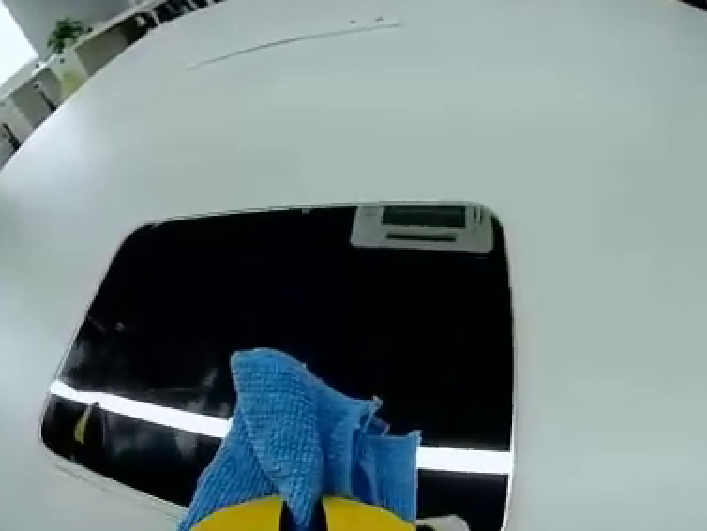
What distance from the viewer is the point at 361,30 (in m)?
0.433

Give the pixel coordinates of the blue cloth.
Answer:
[297,439]

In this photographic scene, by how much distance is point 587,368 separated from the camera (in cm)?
13.6

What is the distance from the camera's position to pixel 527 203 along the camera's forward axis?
0.197 metres

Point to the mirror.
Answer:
(297, 336)

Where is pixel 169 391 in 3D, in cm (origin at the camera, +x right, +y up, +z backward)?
(-8.1, -5.5, -15.6)

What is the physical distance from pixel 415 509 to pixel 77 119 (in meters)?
0.732

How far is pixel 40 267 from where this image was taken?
259 millimetres

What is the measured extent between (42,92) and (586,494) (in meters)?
5.101

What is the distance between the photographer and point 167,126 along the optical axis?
359 mm

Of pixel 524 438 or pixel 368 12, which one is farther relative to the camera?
pixel 368 12

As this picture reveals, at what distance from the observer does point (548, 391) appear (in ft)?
0.441

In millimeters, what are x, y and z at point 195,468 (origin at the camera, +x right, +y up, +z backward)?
(-60, -79, -131)

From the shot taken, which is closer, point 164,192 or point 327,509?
point 327,509

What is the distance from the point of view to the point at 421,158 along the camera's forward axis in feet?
0.770

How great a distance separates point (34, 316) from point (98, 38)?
4.058 metres

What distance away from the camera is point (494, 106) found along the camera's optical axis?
26.5 centimetres

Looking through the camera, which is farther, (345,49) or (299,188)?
(345,49)

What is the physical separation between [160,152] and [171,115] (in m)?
0.086
